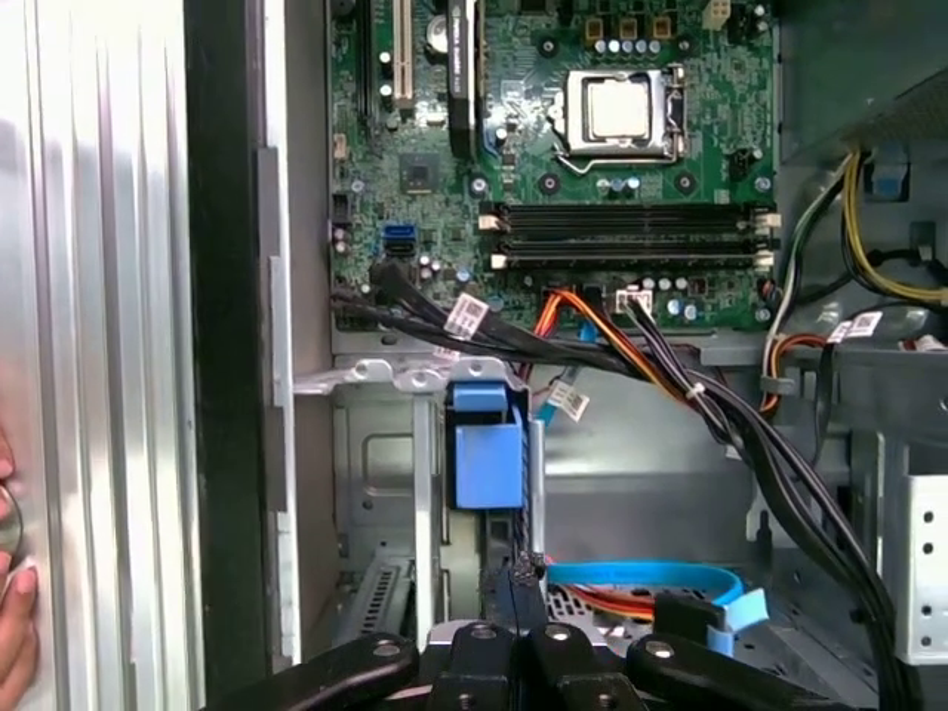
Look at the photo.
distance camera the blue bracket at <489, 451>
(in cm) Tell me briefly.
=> The blue bracket at <489, 451> is at a depth of 18.6 cm.
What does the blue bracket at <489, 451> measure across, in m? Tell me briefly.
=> Width-wise, the blue bracket at <489, 451> comes in at 0.022 m.
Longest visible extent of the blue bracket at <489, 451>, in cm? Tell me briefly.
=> At its longest, the blue bracket at <489, 451> measures roughly 4.0 cm.
